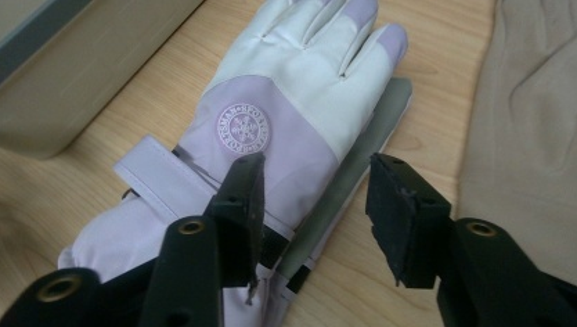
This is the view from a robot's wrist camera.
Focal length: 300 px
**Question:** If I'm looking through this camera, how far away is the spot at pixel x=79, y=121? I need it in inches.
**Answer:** 9.8

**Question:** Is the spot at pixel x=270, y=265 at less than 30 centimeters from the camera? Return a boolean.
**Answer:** true

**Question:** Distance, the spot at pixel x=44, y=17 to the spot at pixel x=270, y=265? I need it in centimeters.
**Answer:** 21.0

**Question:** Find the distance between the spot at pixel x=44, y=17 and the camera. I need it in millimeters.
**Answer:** 191

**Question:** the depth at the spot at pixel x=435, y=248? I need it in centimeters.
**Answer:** 7.5

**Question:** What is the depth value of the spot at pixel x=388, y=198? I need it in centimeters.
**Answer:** 8.9

